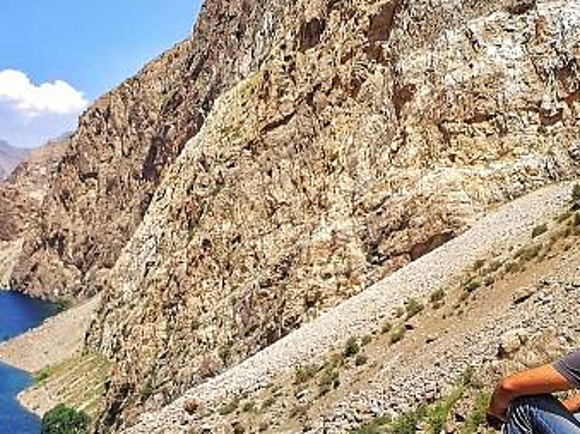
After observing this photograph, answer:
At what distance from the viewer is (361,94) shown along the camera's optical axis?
33.5m

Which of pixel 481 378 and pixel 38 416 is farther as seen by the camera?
pixel 38 416

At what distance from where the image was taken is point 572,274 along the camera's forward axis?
19.0 metres

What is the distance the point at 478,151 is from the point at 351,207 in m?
5.08

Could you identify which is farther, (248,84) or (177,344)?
(248,84)

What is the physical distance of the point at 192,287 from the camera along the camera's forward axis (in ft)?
127

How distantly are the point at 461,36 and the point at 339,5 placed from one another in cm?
776

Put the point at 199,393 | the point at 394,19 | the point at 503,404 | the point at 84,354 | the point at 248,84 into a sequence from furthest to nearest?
the point at 84,354
the point at 248,84
the point at 394,19
the point at 199,393
the point at 503,404

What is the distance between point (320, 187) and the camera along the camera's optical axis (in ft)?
111

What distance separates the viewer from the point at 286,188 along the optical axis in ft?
118

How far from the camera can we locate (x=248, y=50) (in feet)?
180

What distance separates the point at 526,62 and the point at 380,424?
1631cm

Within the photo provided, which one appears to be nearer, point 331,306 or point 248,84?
point 331,306

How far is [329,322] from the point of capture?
2588cm

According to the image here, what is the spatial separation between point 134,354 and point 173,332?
2.86 meters

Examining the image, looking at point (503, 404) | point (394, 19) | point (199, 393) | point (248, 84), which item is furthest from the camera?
point (248, 84)

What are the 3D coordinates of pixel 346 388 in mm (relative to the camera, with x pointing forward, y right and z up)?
(19993, 1238, -3920)

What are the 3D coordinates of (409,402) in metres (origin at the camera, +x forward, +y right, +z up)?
(16.66, 2.21, -3.49)

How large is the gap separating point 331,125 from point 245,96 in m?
10.6

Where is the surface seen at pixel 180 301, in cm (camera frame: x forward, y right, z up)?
(3919, -514, -393)

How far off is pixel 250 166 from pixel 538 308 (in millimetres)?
21922

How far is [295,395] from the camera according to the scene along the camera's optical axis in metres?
21.7

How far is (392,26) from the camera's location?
109ft
